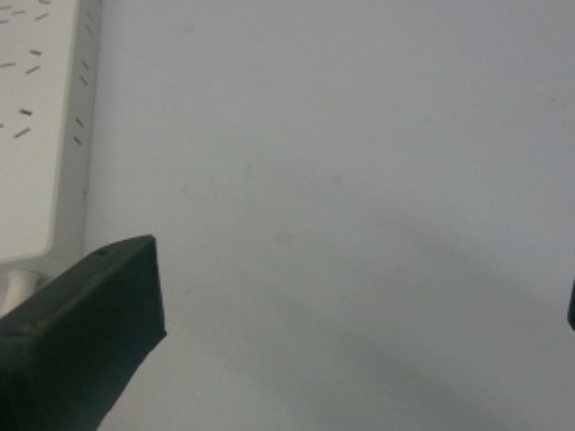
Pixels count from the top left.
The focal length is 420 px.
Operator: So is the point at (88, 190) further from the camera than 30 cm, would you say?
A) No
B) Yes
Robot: A
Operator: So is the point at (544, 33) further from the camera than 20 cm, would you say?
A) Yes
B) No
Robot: A
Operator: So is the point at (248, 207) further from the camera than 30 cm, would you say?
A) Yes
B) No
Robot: B
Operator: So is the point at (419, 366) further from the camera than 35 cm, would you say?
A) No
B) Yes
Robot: A
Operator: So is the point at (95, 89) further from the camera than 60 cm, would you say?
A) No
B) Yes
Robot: A
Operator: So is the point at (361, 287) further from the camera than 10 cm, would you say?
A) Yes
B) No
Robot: A
